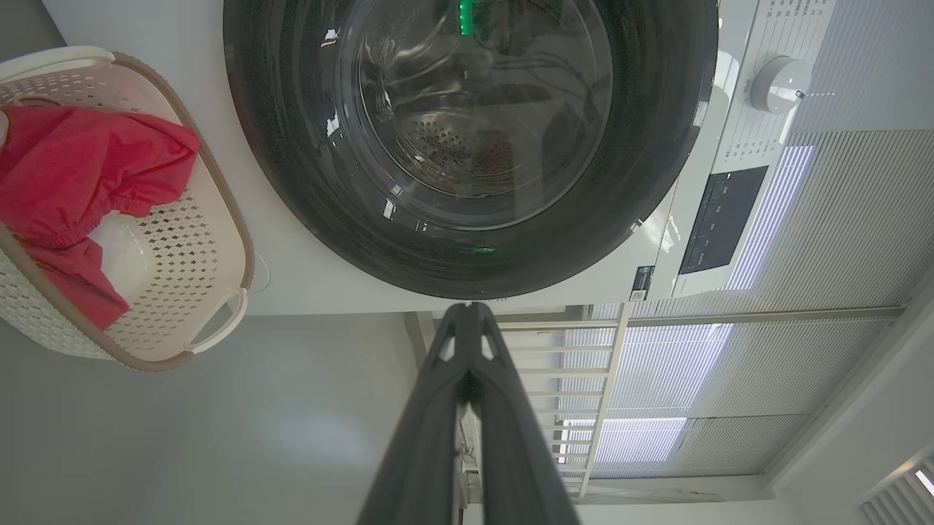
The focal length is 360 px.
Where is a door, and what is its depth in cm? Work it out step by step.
Pixel: (291, 181)
Edge pixels: (252, 149), (691, 149)
Apparent span = 691 - 252 = 439 px
True span ~ 46.3 cm
Distance = focal length * true span / apparent span = 360 * 46.3 / 439 = 38.0 cm
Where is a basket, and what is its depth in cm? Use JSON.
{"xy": [219, 240], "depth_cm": 46.5}
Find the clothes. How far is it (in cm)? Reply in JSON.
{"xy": [66, 168], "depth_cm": 29.0}
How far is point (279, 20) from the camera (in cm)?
31.9
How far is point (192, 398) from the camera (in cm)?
52.4
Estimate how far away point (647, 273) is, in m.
0.50
